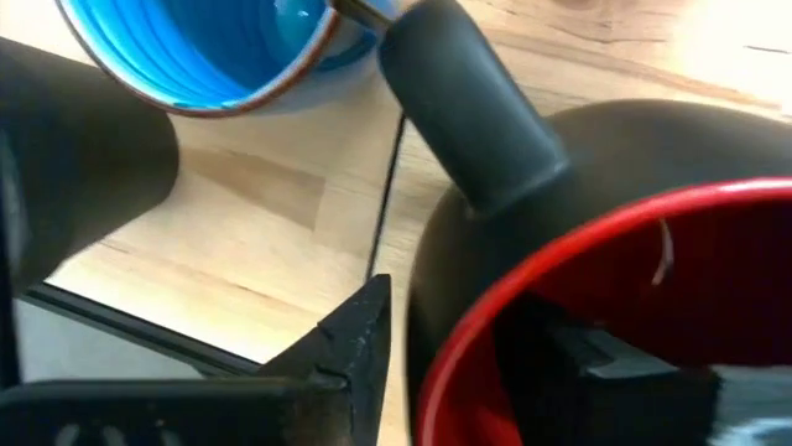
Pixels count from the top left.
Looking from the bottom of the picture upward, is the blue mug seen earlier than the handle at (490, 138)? no
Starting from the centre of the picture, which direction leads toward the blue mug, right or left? left
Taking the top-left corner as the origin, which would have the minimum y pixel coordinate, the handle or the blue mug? the blue mug
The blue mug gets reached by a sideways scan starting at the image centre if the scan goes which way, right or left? left
